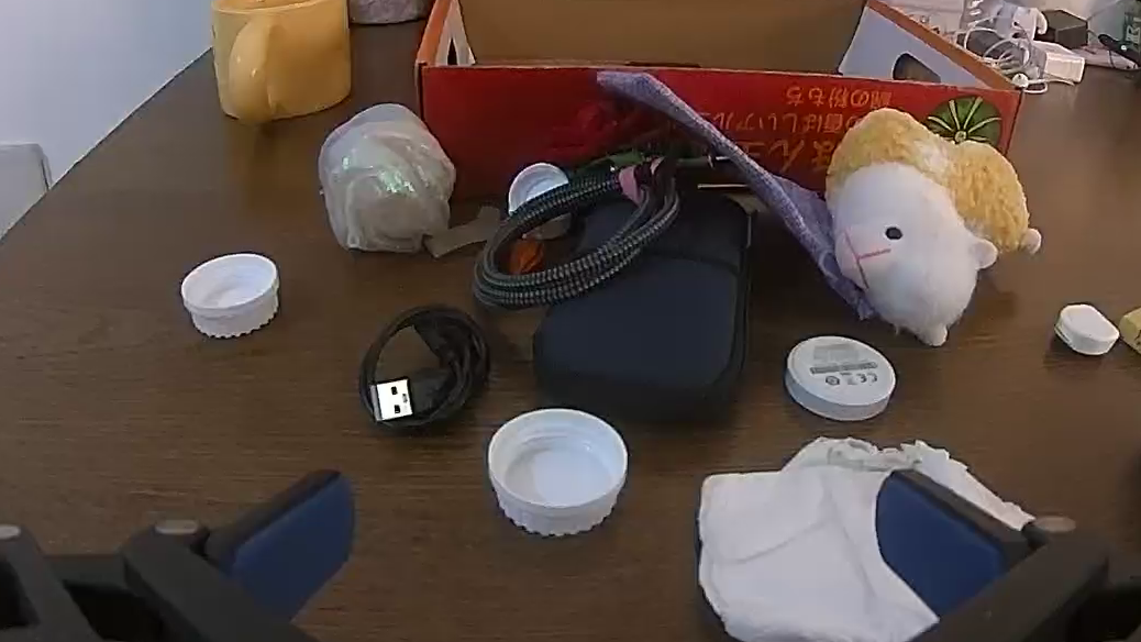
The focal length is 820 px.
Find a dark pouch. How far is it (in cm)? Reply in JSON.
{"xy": [656, 342], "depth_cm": 27.8}
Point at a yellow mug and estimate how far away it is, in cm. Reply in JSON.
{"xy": [278, 35], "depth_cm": 47.4}
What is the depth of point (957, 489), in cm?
23.2
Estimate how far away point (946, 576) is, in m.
0.106
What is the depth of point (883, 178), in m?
0.335
